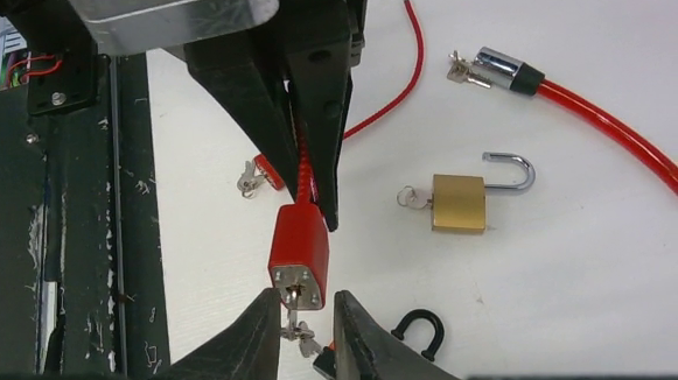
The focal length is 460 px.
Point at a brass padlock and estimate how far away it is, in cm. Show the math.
Pixel: (456, 203)
Edge pixels: (462, 176), (485, 229)
Apparent size = √((485 - 462)² + (229 - 176)²) = 58 px
Physical size ≈ 4.7 cm
Depth = focal length × physical size / apparent size = 460 × 4.7 / 58 = 37.3 cm
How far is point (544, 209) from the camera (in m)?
0.363
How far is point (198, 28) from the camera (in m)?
0.098
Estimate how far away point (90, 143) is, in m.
0.441
